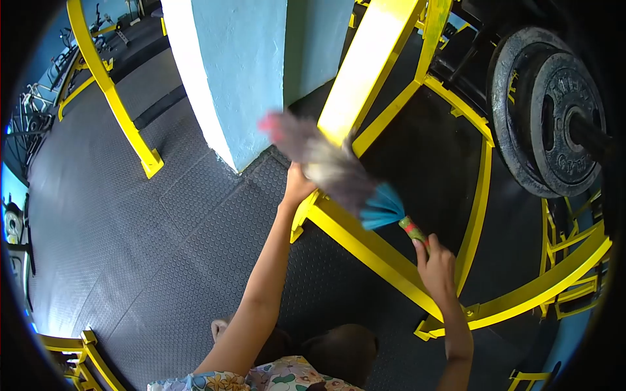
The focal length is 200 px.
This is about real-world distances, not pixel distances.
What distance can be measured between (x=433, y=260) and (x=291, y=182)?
0.298 m

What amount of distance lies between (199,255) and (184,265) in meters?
0.077

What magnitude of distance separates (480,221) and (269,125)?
100.8cm

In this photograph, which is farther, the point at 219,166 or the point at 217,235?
the point at 219,166

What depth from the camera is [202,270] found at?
586mm

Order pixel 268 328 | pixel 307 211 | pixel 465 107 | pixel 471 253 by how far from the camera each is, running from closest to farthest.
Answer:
pixel 268 328
pixel 307 211
pixel 471 253
pixel 465 107

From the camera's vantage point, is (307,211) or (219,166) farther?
(219,166)

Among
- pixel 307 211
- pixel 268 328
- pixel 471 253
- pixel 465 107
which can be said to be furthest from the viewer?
pixel 465 107

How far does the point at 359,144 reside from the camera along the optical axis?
78.9 cm

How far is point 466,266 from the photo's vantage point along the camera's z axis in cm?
61.5

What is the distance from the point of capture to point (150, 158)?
2.326 feet

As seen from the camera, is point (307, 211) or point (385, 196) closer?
point (385, 196)

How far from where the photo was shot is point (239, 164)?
0.714 meters

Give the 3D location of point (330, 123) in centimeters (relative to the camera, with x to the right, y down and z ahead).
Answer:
(3.3, -11.7, 33.7)

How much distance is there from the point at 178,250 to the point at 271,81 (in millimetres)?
668

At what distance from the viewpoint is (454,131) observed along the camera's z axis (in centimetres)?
107.2

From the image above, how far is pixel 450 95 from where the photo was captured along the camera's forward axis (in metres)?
0.916

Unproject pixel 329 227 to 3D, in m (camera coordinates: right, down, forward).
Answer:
(0.046, 0.095, 0.501)

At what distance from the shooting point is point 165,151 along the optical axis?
749 millimetres

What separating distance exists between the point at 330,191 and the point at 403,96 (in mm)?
1001

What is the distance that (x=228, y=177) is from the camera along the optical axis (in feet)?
2.434

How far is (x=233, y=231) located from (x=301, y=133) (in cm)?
46.5

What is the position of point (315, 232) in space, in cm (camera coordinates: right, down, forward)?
(1.4, 14.8, 69.3)
